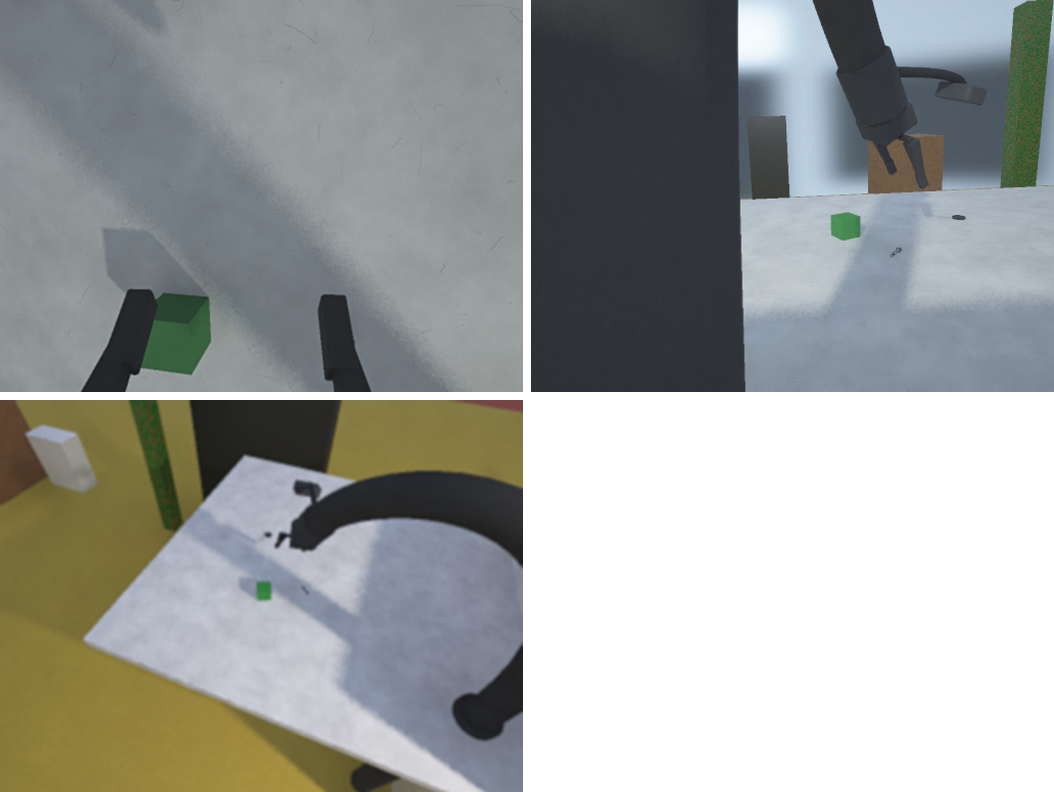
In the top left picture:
Estimate the true distance between the spot at (135, 81) and the block at pixel (179, 334).
[A] 16.8 cm
[B] 32.2 cm
=> A
The spot at (135, 81) — depth?
[A] 22.5 cm
[B] 10.3 cm
=> A
Tell me how far into the scene the spot at (365, 368) sits, measured from the camera.
[A] 15.8 cm
[B] 22.8 cm
=> B
Please give distance of the spot at (298, 326) from the spot at (451, 389).
[A] 5.8 cm
[B] 10.7 cm
=> B
What depth would a depth sensor at the camera report for the block at pixel (179, 334)?
[A] 35.6 cm
[B] 12.5 cm
[C] 21.1 cm
[D] 60.1 cm
=> C
Camera distance of the spot at (293, 240)?
[A] 31.9 cm
[B] 45.9 cm
[C] 22.2 cm
[D] 66.0 cm
=> C
What's the z-distance of the spot at (451, 389) from the camera?
[A] 10.4 cm
[B] 21.8 cm
=> B
From where this photo was taken, how far away is the spot at (298, 326)?
[A] 10.9 cm
[B] 23.3 cm
=> B
